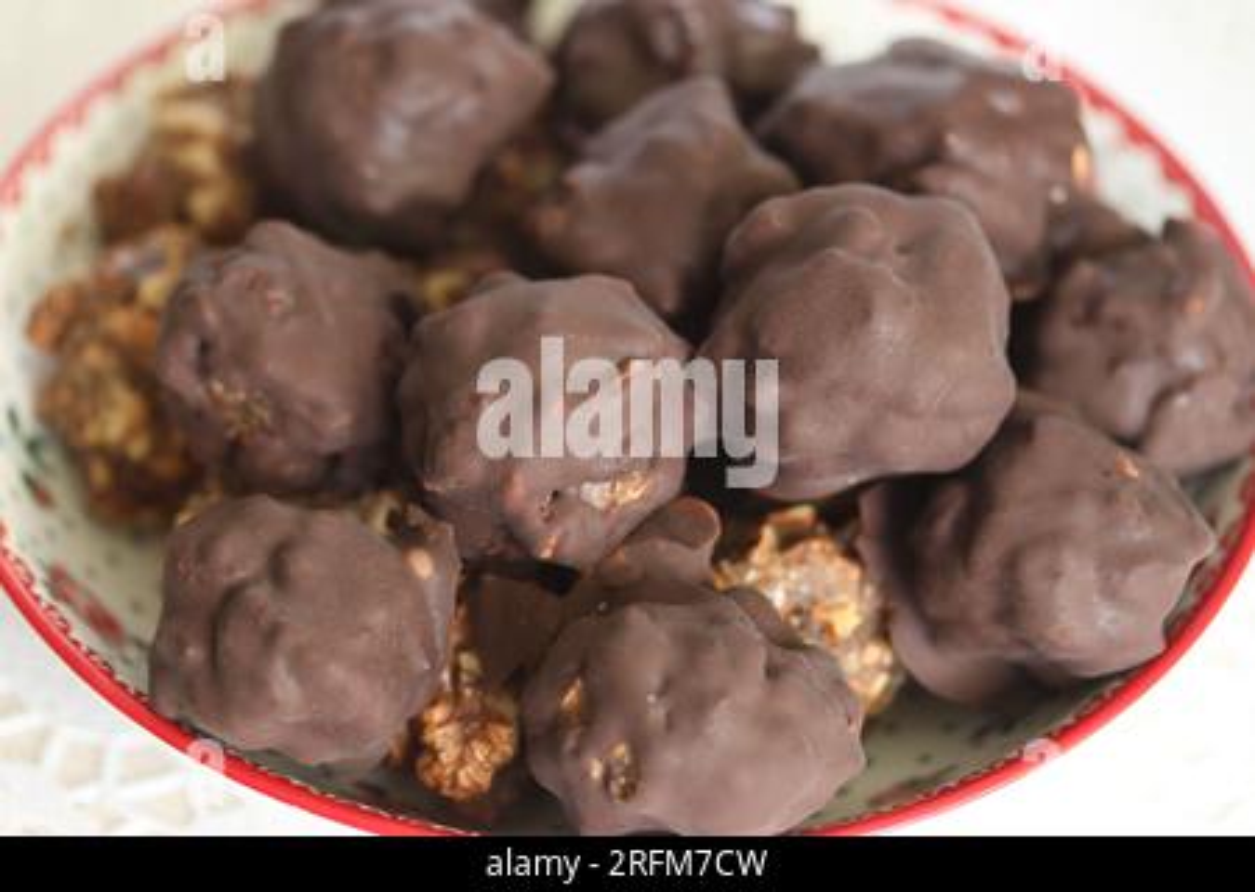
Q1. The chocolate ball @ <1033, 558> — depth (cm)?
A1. 24.0 cm

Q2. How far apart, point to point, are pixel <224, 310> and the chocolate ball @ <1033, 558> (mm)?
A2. 91 mm

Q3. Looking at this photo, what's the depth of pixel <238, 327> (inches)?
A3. 9.7 in

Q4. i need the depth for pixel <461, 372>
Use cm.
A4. 23.4 cm

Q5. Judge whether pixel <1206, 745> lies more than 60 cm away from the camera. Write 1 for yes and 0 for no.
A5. 0

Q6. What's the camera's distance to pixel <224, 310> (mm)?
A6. 248 mm

